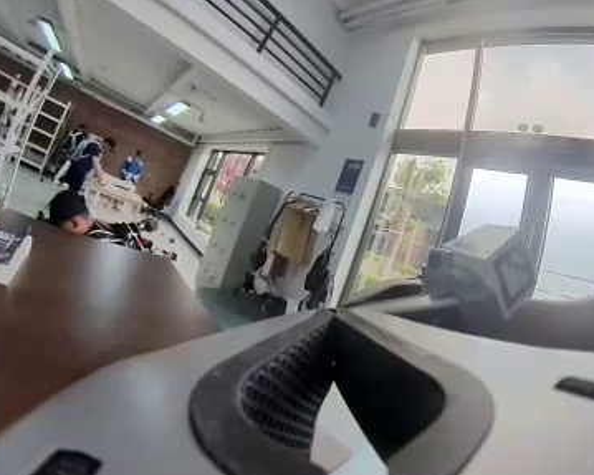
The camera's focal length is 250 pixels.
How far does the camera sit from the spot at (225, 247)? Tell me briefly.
Approximately 3.80 metres.
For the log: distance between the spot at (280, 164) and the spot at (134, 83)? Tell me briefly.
Best guess: 3.69 metres.
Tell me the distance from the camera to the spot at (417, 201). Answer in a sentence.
It's roughly 2.62 metres from the lens.
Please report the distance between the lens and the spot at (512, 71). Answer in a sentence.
The spot at (512, 71) sits about 1.90 metres away.
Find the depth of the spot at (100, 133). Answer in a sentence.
The camera is 5.38 metres from the spot at (100, 133).
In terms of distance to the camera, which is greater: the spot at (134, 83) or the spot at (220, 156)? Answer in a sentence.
It's the spot at (220, 156).
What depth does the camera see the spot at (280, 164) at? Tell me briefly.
Roughly 4.06 metres from the viewpoint.
